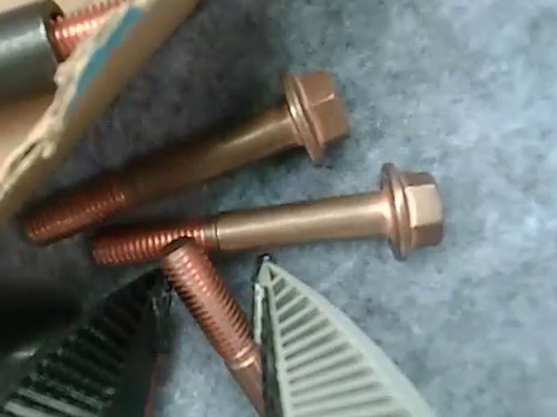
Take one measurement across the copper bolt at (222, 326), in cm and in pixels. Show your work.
Physical size ≈ 1.0 cm
Edge pixels: (206, 337), (244, 313)
Size in pixels = √((244 − 206)² + (337 − 313)²) = 45 px
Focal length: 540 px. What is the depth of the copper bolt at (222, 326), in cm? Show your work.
Distance = focal length × physical size / size in pixels = 540 × 1.0 / 45 = 12.0 cm
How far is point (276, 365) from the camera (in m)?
0.096
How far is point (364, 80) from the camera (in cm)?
11.6
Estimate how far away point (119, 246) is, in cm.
12.6
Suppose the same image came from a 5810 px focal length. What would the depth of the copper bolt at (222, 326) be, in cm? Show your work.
Distance = focal length × physical size / size in pixels = 5810 × 1.0 / 45 = 129.1 cm
